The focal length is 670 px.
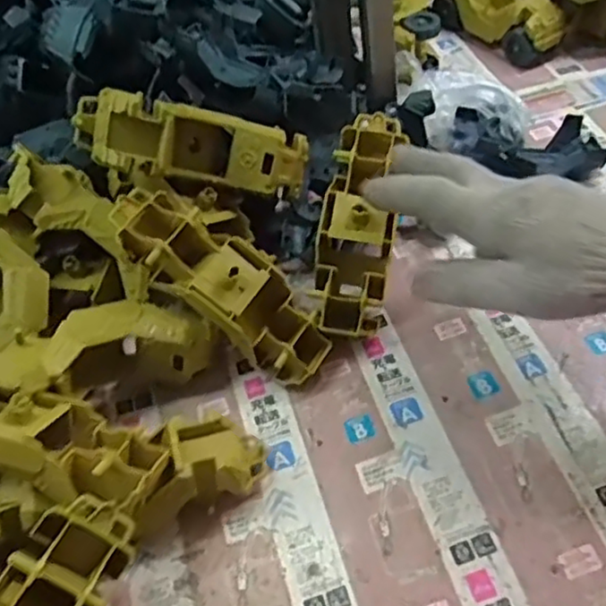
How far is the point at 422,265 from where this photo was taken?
55.4 centimetres

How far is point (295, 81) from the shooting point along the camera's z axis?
552 millimetres

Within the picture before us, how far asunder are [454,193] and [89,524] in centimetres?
28.4

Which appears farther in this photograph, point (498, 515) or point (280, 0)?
point (280, 0)

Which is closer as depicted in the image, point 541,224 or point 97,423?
point 541,224

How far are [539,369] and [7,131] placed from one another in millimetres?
469

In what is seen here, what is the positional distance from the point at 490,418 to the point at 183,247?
9.82 inches

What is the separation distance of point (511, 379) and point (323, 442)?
143 mm

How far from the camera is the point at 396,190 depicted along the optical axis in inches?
16.53

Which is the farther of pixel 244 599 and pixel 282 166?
pixel 282 166

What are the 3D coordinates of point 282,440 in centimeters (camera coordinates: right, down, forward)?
(-1.4, 9.9, 47.3)

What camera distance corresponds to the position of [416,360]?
1.639 feet

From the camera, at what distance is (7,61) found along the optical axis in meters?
0.599

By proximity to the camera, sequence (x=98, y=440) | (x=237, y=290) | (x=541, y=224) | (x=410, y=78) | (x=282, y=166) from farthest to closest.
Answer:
(x=410, y=78), (x=282, y=166), (x=237, y=290), (x=98, y=440), (x=541, y=224)

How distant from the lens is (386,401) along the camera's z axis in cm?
47.7

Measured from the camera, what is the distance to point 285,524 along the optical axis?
43.2 cm

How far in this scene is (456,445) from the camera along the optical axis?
0.450m

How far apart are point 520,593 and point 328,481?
0.140 m

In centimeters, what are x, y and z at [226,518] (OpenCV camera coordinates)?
(-5.1, 14.4, 44.2)

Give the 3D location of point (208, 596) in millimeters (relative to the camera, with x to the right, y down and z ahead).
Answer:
(-59, 183, 411)

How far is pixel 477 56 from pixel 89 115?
1.441 ft

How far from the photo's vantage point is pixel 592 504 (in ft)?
1.339

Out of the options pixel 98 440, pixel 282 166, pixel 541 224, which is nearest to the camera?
pixel 541 224
